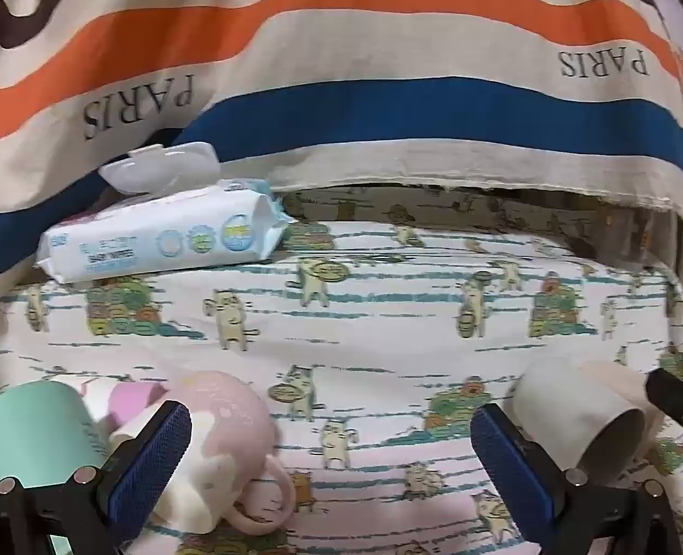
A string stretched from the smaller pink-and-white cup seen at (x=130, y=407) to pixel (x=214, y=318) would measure 0.096 meters.
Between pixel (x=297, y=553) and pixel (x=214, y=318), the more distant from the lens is pixel (x=214, y=318).
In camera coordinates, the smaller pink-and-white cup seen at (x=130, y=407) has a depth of 0.195 meters.
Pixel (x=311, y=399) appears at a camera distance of 0.260 meters.
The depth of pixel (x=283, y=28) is 0.230 meters.
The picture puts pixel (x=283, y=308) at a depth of 0.242 meters.
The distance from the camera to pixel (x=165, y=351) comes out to 0.240 meters.
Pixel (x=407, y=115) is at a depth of 0.283 meters.
